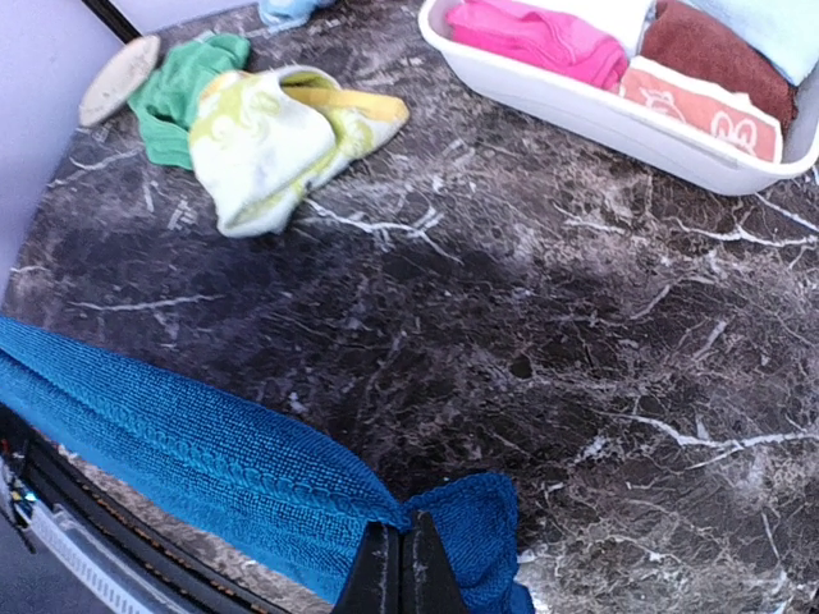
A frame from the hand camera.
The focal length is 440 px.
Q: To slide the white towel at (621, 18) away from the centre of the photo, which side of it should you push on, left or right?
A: left
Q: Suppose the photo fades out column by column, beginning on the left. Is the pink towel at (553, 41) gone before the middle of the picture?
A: no
